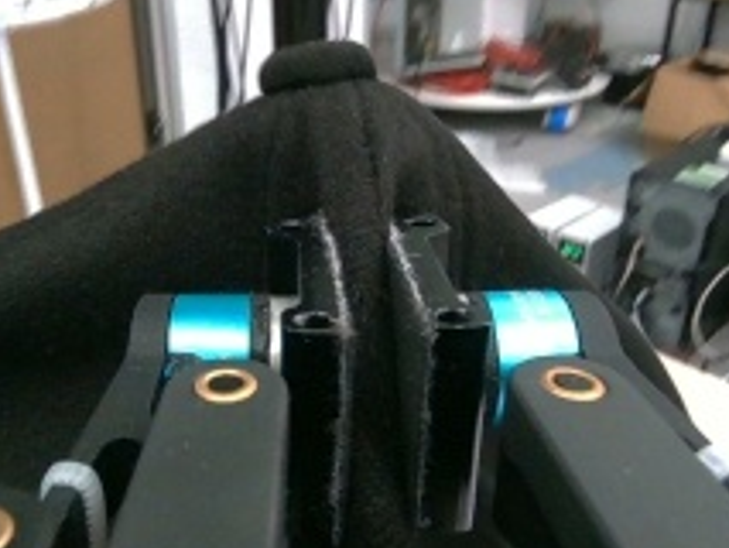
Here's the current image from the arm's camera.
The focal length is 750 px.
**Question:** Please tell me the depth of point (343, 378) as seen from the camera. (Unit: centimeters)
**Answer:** 8.5 centimeters.

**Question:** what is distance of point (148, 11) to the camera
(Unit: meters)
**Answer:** 1.738 meters.

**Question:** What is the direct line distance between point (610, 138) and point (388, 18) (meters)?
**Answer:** 0.956 meters.

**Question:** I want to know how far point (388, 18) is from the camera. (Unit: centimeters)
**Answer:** 293.5 centimeters.

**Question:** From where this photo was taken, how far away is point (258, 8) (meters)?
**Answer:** 1.320 meters.

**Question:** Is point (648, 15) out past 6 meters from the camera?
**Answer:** No.

